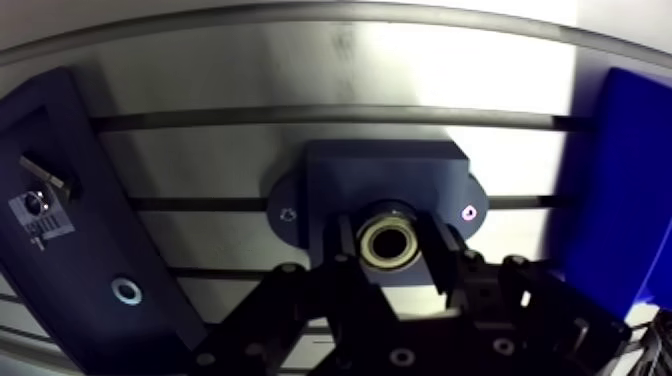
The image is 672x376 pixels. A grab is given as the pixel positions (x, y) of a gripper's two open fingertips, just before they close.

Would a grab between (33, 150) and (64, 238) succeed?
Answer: No

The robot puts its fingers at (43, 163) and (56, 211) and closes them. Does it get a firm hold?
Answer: No

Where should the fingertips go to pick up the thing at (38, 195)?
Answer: [[18, 173], [66, 220]]

